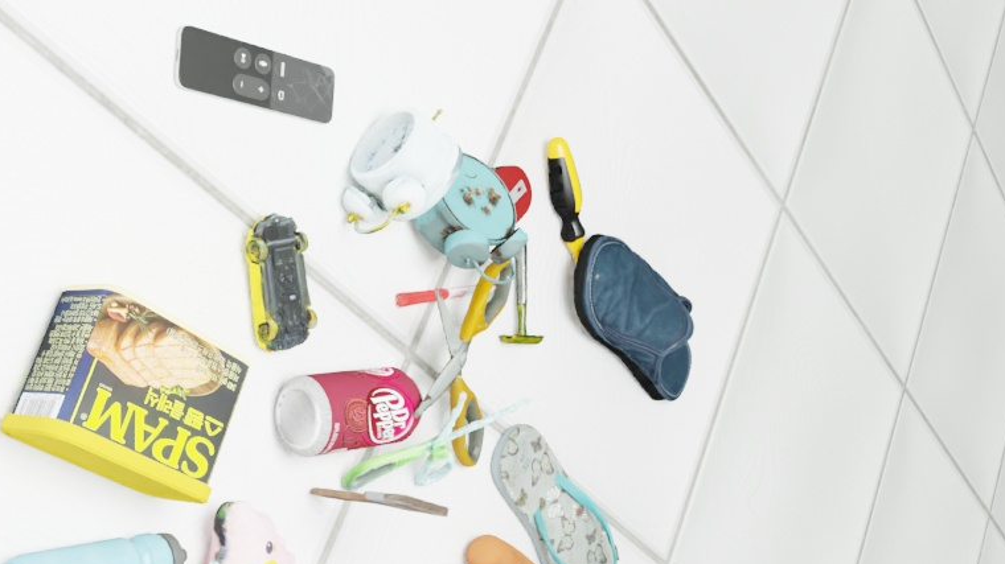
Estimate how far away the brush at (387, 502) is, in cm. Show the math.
Edges: (313, 488), (448, 510)
Actual size across the view ≈ 10.4 cm
Size in pixels = √((448 − 313)² + (510 − 488)²) = 137 px
Focal length ≈ 1210 px
Distance from the camera = focal length × actual size ÷ size in pixels = 1210 × 10.4 ÷ 137 = 91.9 cm
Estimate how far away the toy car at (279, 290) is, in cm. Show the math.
Edges: (272, 213), (286, 350)
Actual size across the view ≈ 10.4 cm
Size in pixels = √((286 − 272)² + (350 − 213)²) = 138 px
Distance from the camera = focal length × actual size ÷ size in pixels = 1210 × 10.4 ÷ 138 = 91.2 cm
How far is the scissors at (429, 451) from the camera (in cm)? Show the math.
Edges: (360, 490), (528, 401)
Actual size across the view ≈ 15.8 cm
Size in pixels = √((528 − 360)² + (490 − 401)²) = 190 px
Distance from the camera = focal length × actual size ÷ size in pixels = 1210 × 15.8 ÷ 190 = 100.6 cm
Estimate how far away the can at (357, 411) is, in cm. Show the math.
Edges: (273, 418), (421, 399)
Actual size across the view ≈ 11.8 cm
Size in pixels = √((421 − 273)² + (418 − 399)²) = 149 px
Distance from the camera = focal length × actual size ÷ size in pixels = 1210 × 11.8 ÷ 149 = 95.8 cm
